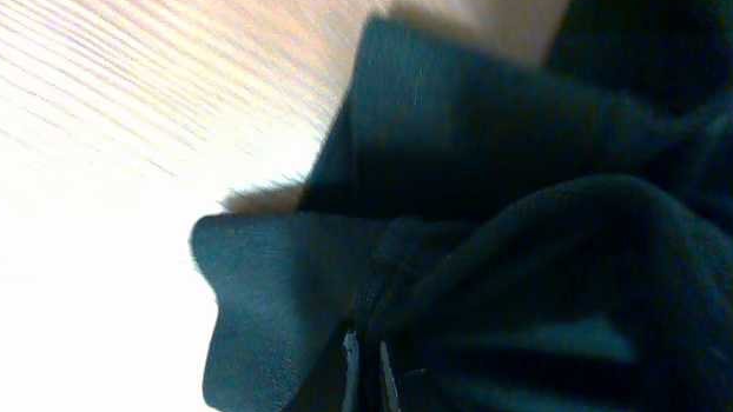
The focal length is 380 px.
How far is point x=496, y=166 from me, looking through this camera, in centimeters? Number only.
11.1
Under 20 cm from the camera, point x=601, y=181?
yes
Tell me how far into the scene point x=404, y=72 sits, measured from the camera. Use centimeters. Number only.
10.9
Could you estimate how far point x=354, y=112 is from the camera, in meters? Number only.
0.112
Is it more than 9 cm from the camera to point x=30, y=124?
yes
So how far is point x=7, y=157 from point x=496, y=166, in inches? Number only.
6.2
